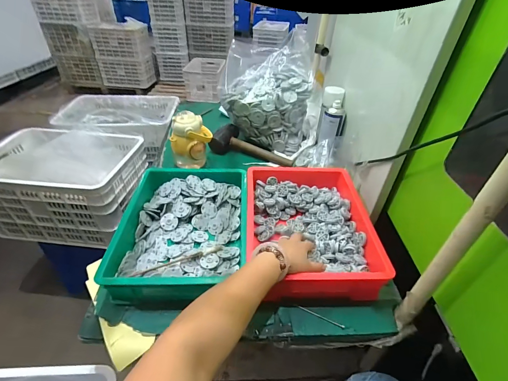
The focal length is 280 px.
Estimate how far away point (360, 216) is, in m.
0.611
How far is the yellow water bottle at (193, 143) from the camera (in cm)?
81.0
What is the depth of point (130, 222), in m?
0.588
